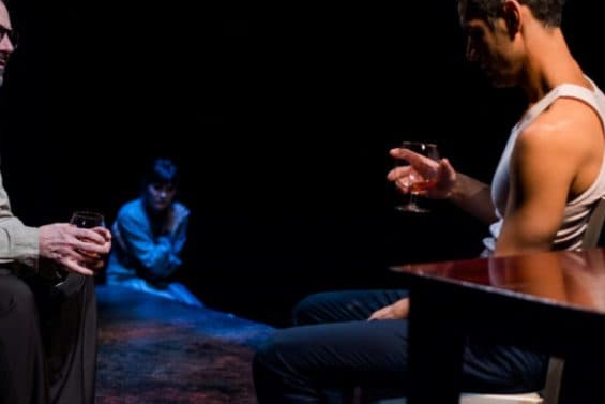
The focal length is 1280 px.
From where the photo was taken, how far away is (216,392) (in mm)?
4249

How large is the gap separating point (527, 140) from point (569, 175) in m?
0.10

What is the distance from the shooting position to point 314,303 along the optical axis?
2.91 meters

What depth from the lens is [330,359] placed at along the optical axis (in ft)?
8.02

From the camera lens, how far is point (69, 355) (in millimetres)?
3187

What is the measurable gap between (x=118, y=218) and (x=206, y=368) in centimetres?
173

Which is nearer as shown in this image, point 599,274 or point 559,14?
point 599,274

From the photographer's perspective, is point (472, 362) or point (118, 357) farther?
point (118, 357)

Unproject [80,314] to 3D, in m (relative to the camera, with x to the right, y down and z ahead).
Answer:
(-0.56, 0.28, 3.20)

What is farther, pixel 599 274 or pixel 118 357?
pixel 118 357

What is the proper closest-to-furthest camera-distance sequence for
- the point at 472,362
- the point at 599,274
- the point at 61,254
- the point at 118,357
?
the point at 599,274 → the point at 472,362 → the point at 61,254 → the point at 118,357

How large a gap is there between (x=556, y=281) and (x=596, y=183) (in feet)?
1.89

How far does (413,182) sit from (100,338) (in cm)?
262

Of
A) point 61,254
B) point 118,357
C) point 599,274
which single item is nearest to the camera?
point 599,274

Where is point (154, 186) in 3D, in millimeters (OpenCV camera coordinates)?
(-708, -72, 6119)

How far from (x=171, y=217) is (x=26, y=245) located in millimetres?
3248

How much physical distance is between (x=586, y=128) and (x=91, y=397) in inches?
58.9

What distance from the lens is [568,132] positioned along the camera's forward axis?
92.5 inches

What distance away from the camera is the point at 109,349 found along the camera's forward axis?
4.89m

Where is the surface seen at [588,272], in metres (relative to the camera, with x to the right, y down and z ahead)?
(0.44, 0.11, 2.00)

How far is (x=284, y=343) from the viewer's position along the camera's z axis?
2.48 m

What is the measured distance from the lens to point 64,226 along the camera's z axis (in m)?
2.98

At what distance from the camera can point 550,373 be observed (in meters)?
2.47
